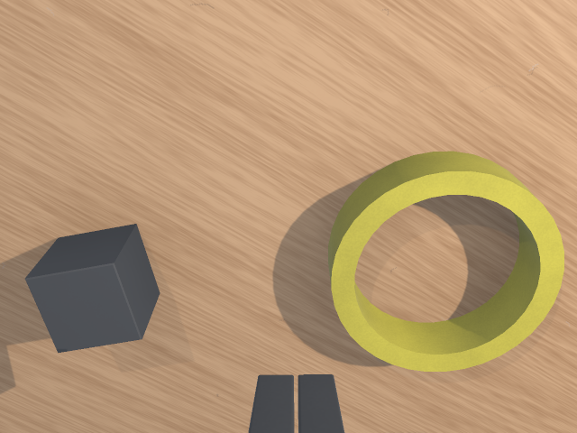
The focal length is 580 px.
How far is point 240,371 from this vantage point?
0.29 metres

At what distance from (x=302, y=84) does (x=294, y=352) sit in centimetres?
13.1

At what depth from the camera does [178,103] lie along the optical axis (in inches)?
9.17

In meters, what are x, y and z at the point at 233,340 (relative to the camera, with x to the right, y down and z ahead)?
(-0.027, 0.060, 0.281)

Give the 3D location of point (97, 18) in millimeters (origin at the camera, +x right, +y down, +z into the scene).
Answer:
(-72, -75, 220)

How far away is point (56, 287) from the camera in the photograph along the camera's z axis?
0.23 m

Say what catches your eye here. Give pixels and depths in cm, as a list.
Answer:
- block [95,289]: 22.7 cm

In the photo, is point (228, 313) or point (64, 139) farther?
point (228, 313)

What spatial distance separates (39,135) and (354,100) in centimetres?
13.0

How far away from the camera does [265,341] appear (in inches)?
11.08

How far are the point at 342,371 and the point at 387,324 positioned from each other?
41 mm

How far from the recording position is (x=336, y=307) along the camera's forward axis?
0.24m

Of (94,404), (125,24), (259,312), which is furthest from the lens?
(94,404)

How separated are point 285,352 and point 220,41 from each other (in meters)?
0.15

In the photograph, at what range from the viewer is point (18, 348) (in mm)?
284

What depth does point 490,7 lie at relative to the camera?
217 mm

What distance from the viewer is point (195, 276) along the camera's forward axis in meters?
0.27

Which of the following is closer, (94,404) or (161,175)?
(161,175)
